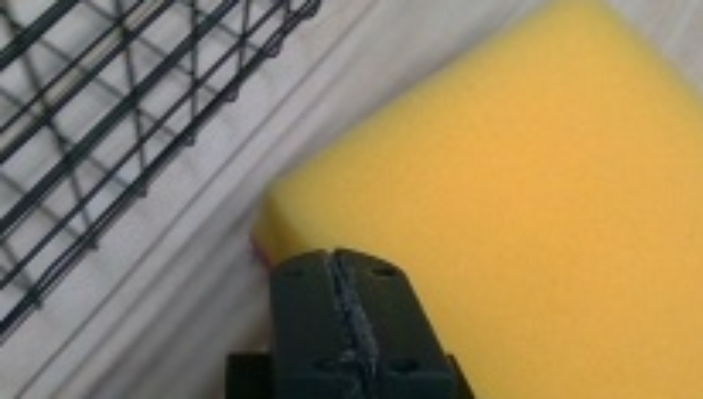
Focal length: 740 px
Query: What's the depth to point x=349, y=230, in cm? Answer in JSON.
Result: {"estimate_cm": 11.3}
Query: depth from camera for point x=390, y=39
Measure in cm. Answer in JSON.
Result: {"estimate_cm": 16.2}
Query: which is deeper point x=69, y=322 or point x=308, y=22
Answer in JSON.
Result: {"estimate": "point x=308, y=22"}
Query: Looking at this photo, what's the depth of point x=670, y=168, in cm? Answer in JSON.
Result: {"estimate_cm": 14.5}
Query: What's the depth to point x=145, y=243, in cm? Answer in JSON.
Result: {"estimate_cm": 13.3}
